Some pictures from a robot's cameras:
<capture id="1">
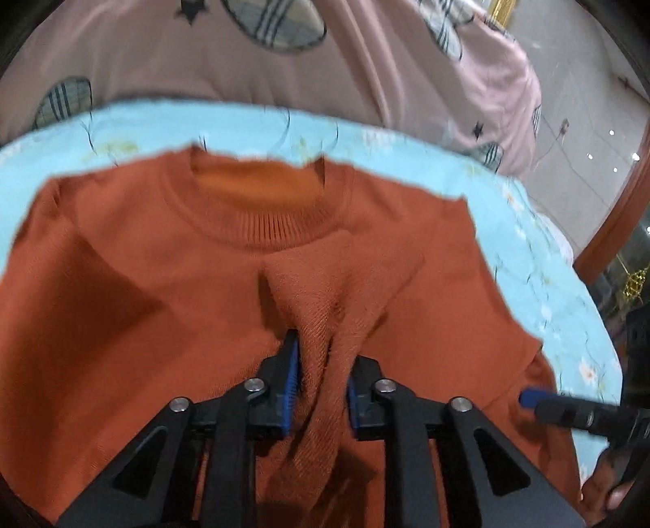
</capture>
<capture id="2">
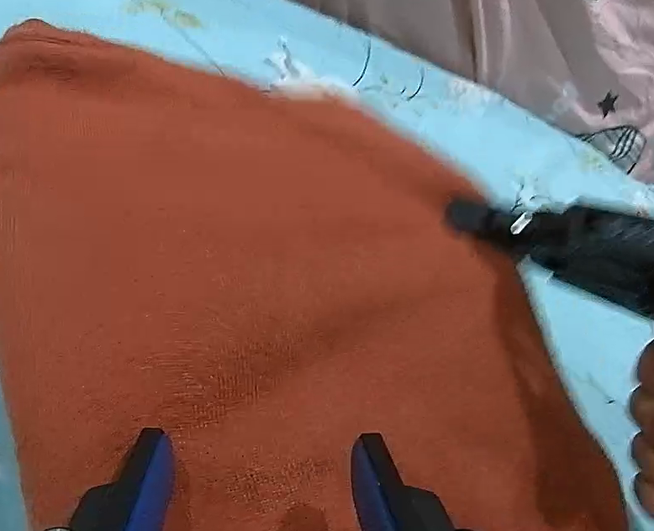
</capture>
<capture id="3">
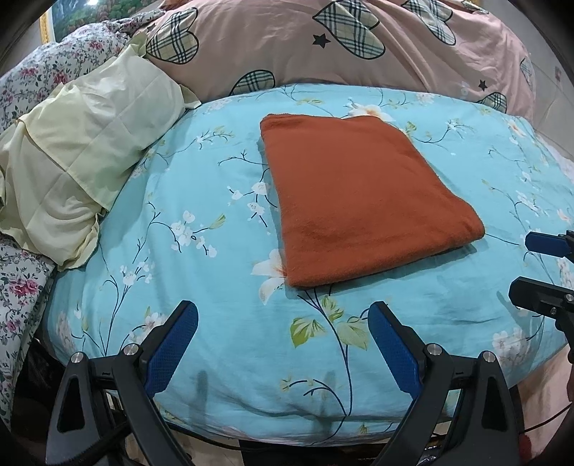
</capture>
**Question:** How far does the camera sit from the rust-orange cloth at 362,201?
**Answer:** 22.3 centimetres.

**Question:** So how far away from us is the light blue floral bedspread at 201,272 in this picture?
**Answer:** 22.9 centimetres.

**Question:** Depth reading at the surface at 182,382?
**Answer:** 16.2 centimetres.

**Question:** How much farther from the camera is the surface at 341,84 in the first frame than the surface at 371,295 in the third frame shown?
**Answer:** 9.5 centimetres.

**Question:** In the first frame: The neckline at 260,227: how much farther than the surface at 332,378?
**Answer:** 8.3 centimetres.

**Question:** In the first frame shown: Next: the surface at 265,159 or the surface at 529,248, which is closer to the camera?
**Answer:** The surface at 265,159.

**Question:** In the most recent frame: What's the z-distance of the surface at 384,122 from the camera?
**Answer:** 32.5 centimetres.

